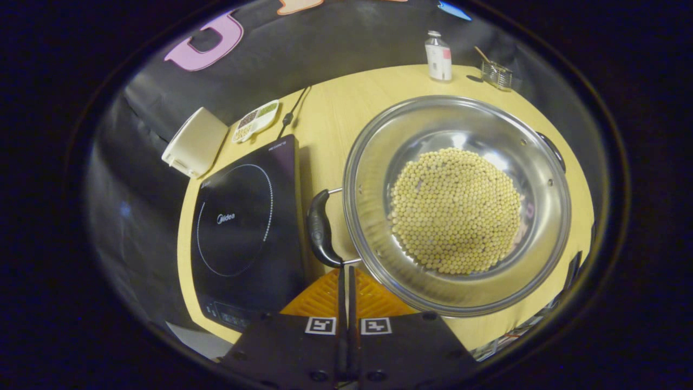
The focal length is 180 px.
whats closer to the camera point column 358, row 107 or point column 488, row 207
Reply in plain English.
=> Point column 488, row 207, by the look of it.
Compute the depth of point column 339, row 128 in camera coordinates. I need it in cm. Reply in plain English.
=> 30.6 cm or so.
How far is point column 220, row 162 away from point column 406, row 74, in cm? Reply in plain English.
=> Straight line: 59.1 cm.
